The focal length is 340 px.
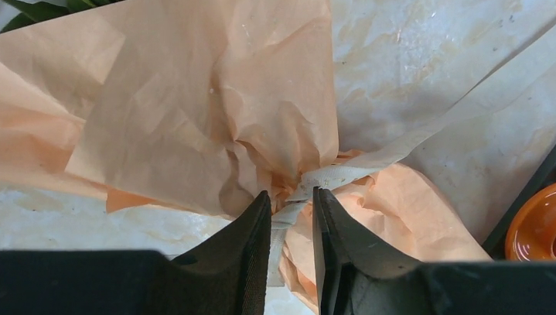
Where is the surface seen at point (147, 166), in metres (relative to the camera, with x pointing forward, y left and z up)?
(0.110, 0.042, -0.003)

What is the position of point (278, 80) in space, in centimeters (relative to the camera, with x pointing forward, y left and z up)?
(12.9, 0.0, 3.0)

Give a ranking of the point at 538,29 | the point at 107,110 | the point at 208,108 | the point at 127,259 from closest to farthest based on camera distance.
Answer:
the point at 127,259
the point at 107,110
the point at 208,108
the point at 538,29

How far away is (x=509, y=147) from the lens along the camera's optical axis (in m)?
0.222

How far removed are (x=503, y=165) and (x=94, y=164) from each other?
24.7cm

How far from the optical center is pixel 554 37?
199 mm

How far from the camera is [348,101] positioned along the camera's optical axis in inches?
8.26

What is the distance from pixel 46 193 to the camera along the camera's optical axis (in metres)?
0.225

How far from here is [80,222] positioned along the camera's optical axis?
0.232m

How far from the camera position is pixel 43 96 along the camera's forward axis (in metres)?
0.113

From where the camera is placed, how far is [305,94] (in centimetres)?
13.5

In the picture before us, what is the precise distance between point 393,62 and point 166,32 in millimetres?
147

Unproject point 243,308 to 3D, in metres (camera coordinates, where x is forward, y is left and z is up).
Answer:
(0.070, 0.007, -0.031)

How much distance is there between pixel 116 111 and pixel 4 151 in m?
0.109

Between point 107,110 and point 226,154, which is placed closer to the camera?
point 107,110

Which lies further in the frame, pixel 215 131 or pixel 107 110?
pixel 215 131

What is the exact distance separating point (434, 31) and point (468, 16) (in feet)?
0.073

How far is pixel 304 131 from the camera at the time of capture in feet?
0.459

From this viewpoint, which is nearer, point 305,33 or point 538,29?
point 305,33

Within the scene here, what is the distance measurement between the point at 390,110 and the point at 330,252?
0.150m

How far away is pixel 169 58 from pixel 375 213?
0.421 ft

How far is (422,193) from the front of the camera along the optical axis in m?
0.183

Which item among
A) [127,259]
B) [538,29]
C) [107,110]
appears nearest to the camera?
[127,259]
